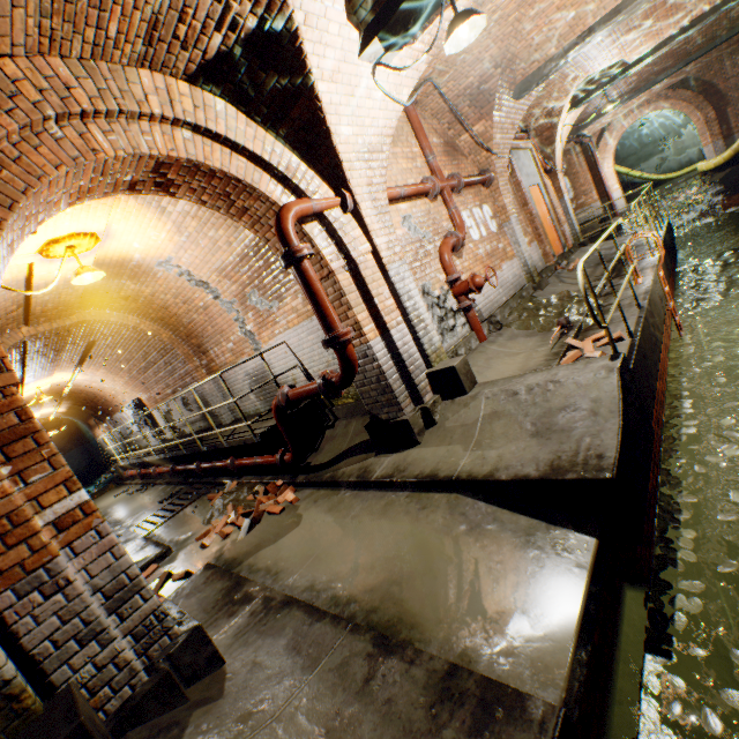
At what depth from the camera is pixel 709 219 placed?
15508mm

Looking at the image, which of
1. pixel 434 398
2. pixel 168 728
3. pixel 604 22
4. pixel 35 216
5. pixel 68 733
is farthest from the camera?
pixel 604 22

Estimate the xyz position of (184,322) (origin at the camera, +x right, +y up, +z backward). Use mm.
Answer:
(-4314, 1089, -8602)

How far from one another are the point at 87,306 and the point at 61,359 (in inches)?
189

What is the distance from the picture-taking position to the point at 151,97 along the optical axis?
3.31m

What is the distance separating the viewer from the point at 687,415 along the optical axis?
6527mm

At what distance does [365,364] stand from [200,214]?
131 inches

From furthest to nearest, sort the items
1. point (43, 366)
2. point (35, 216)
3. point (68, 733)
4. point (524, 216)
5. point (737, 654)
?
point (43, 366) > point (524, 216) > point (35, 216) > point (737, 654) > point (68, 733)

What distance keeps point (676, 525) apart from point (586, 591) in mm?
1665

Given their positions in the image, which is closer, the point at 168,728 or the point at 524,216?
the point at 168,728

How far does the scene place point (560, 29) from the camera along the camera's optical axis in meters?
6.20

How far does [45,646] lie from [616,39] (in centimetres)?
1348

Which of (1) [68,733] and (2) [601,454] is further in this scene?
(2) [601,454]

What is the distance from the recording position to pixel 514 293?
8117 mm

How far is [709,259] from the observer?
53.0ft

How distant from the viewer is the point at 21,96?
2648 mm

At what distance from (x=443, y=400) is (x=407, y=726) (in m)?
3.65

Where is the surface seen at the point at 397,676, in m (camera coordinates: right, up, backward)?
(0.16, -1.78, -2.14)

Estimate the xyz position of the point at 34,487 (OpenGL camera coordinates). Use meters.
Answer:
(-2.16, -0.76, -2.38)

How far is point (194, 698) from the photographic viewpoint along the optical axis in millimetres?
2494

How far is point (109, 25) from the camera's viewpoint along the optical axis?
2.93 m

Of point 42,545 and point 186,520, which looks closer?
point 42,545

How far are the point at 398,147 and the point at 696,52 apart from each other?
13600mm
